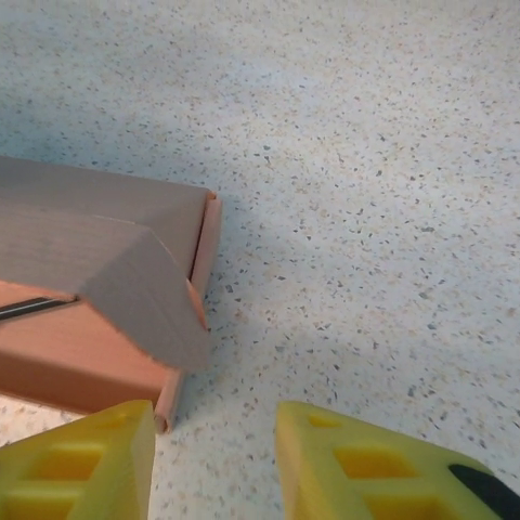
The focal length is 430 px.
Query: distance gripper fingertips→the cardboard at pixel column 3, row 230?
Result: 6.1 centimeters
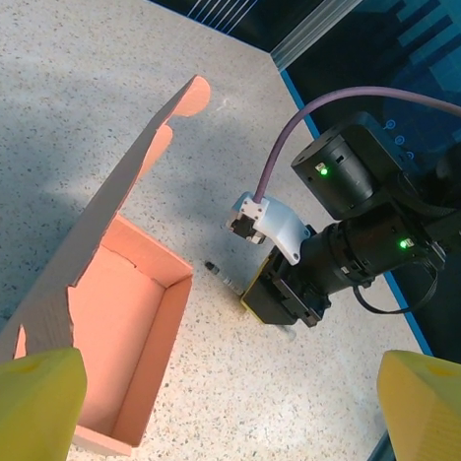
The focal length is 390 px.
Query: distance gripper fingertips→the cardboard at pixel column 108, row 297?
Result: 24.7 centimeters
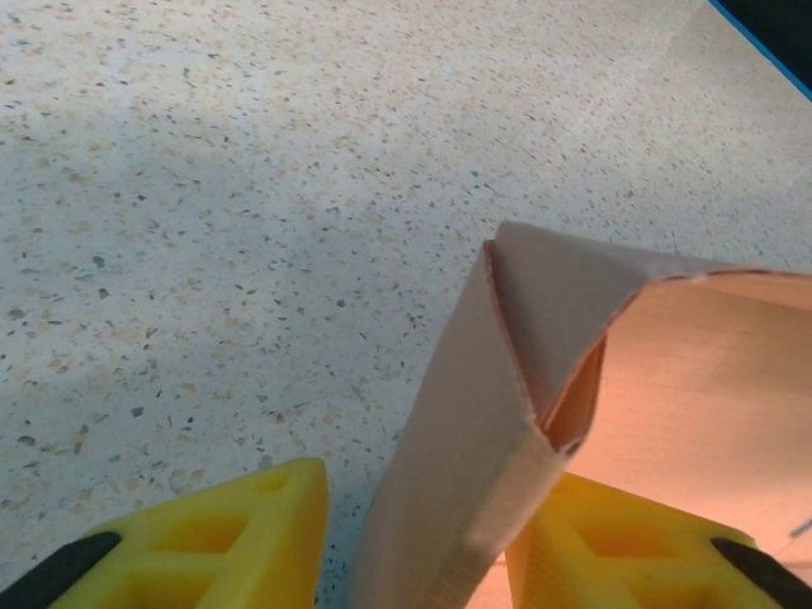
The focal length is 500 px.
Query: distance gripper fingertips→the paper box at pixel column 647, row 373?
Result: 5.7 centimeters
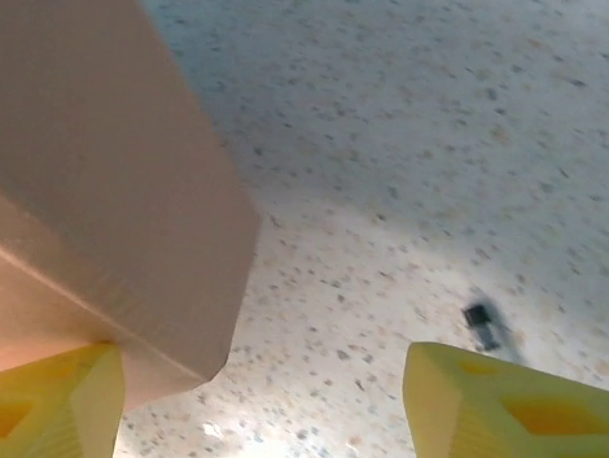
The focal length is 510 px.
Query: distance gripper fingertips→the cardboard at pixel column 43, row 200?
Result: 5.0 centimeters
